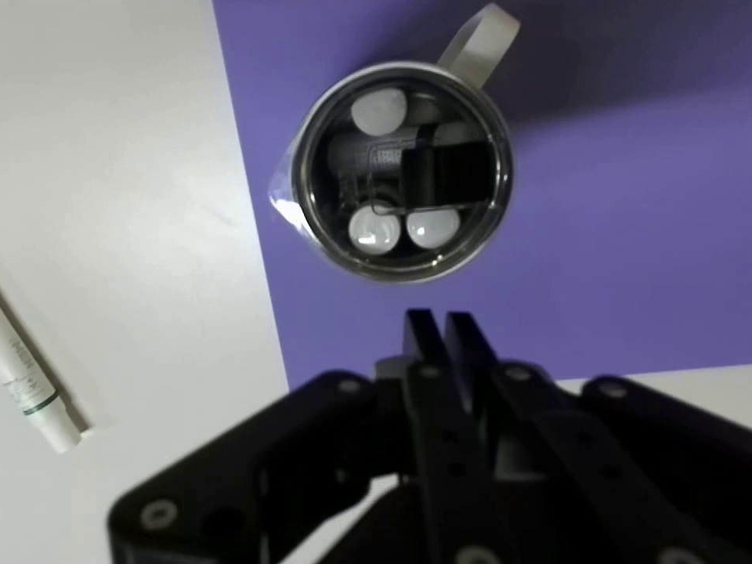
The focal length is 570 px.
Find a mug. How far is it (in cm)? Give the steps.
Position in the image: (437, 142)
Edge pixels: (371, 65), (470, 260)
Apparent size = sqrt((470 - 371)^2 + (260 - 65)^2) = 219 px
Actual size ≈ 8.3 cm
Depth = focal length * actual size / apparent size = 570 * 8.3 / 219 = 21.6 cm
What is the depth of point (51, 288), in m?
0.358
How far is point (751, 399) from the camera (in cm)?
35.6
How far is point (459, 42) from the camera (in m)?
0.238
